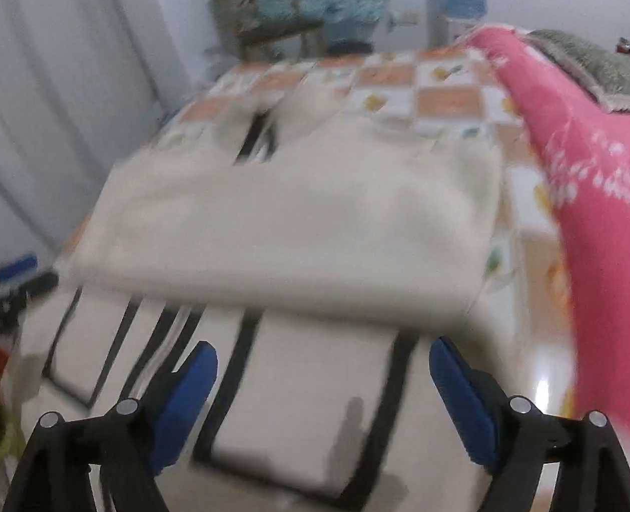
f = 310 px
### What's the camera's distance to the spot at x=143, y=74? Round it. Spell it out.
fifty-seven inches

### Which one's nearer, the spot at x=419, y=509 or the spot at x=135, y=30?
the spot at x=419, y=509

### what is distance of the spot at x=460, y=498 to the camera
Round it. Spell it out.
five inches

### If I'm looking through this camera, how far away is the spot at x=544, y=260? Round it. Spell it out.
seven inches

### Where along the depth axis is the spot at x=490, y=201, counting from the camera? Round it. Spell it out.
nine inches

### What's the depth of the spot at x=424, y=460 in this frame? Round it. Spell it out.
six inches

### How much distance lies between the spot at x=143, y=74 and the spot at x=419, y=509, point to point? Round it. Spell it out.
eighty-four inches

